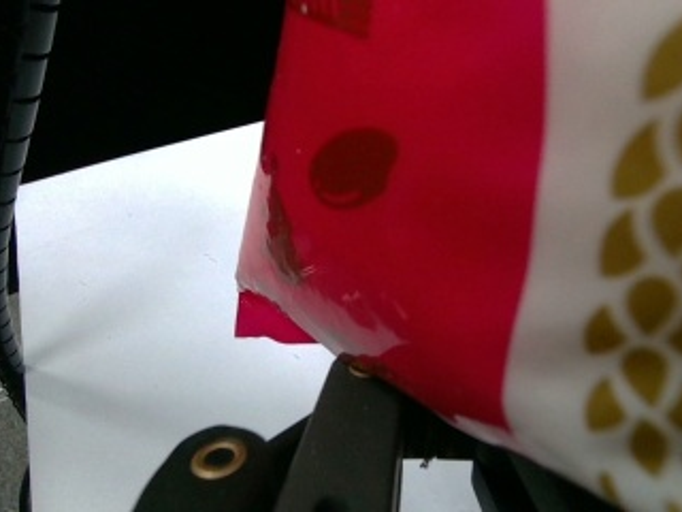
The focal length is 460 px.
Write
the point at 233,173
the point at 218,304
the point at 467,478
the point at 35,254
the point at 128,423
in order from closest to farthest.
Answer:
the point at 467,478, the point at 128,423, the point at 218,304, the point at 35,254, the point at 233,173

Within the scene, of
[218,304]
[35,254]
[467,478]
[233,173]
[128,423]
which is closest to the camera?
[467,478]

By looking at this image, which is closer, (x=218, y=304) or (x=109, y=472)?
(x=109, y=472)

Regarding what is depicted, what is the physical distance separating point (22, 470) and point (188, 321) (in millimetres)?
943

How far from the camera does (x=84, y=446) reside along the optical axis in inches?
7.28

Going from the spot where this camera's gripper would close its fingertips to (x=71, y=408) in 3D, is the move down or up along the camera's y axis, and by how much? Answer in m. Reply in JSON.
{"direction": "down", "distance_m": 0.057}

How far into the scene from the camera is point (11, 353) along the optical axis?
208mm

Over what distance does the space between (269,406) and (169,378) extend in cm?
4.9

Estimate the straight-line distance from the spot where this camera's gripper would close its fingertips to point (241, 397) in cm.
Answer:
11.3

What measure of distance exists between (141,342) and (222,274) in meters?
0.054

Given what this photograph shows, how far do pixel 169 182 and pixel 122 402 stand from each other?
0.613ft

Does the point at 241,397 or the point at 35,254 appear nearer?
the point at 241,397

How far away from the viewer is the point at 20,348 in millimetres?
229

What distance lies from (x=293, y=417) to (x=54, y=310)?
0.148m

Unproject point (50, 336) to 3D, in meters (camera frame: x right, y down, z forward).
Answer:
(-0.141, 0.039, 0.234)

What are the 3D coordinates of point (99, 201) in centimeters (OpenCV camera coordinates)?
(-16.7, -3.8, 33.1)

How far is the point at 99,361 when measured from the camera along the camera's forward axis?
0.218 meters

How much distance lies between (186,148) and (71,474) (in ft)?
0.885

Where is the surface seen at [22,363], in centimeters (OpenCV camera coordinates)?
(-14.4, 4.9, 21.8)

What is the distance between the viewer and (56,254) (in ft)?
0.937

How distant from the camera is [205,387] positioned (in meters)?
0.200

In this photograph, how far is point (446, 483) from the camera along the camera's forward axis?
0.157 m

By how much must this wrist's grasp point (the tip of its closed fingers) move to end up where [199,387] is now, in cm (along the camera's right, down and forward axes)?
(-7.6, 4.9, 8.9)

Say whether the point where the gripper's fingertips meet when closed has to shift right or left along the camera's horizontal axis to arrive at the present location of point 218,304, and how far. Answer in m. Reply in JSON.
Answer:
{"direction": "left", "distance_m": 0.078}

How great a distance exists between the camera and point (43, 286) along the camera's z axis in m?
0.263

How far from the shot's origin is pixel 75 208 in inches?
12.85

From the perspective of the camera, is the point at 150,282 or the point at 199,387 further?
the point at 150,282
